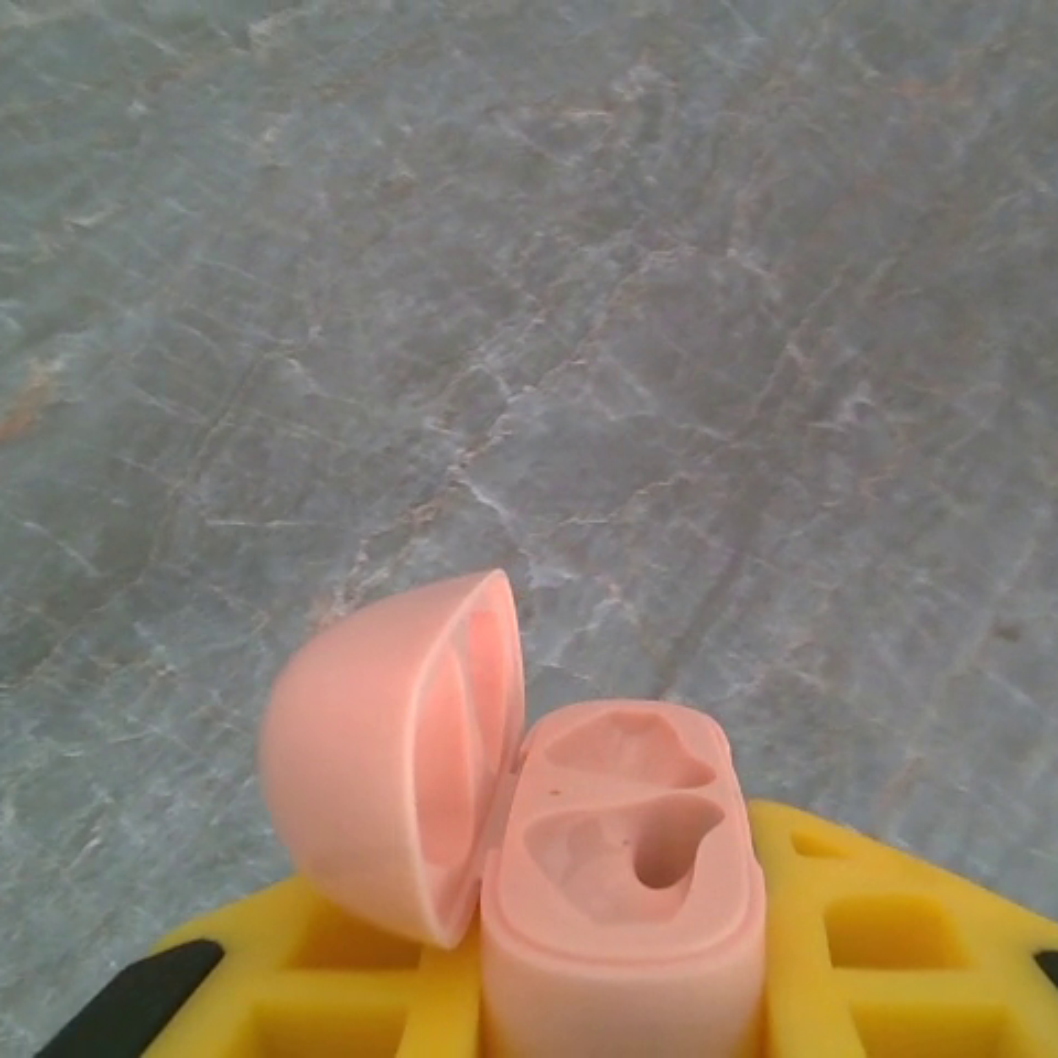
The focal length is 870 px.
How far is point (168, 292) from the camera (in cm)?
25.2
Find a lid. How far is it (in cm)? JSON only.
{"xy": [395, 715], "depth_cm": 5.9}
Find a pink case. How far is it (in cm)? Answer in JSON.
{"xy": [596, 838], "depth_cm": 6.9}
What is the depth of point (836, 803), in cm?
27.2
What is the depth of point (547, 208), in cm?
30.9
